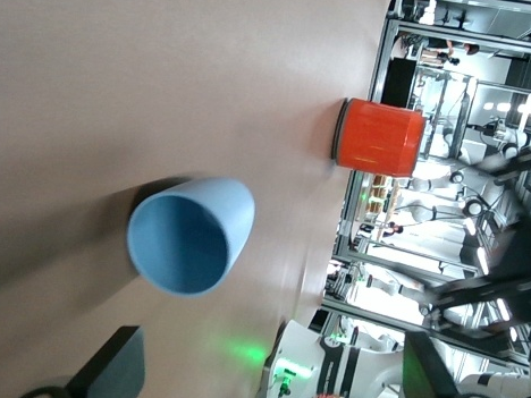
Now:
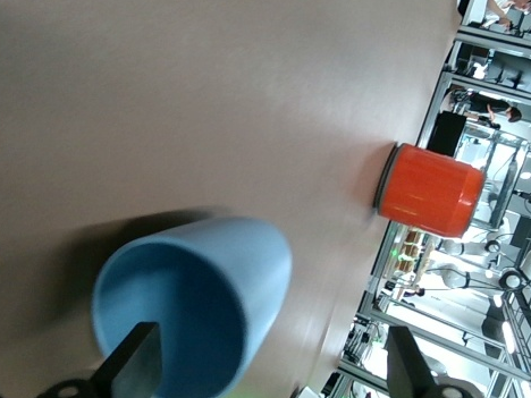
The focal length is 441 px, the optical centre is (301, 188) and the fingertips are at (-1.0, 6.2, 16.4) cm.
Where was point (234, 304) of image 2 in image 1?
[223, 237]
